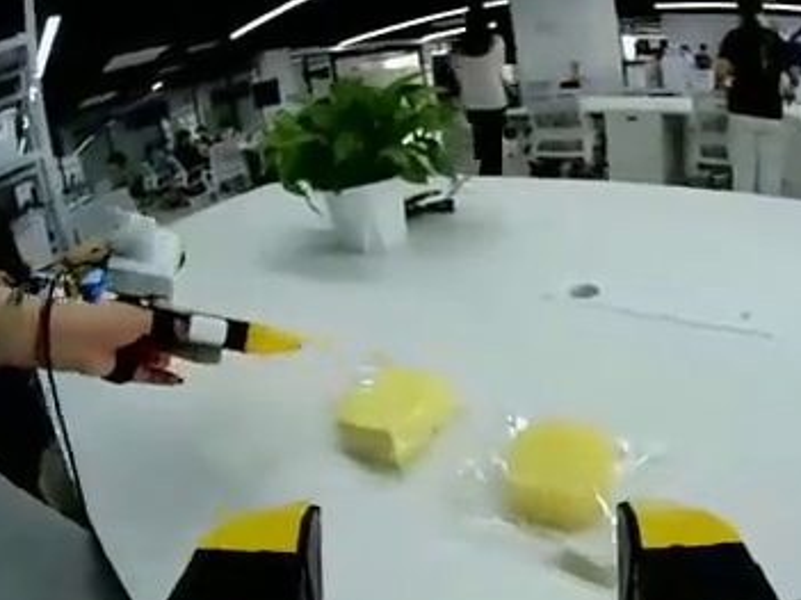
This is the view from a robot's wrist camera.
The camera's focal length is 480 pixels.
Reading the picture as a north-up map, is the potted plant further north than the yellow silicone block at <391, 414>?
Yes
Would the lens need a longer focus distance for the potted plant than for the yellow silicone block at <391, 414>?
Yes
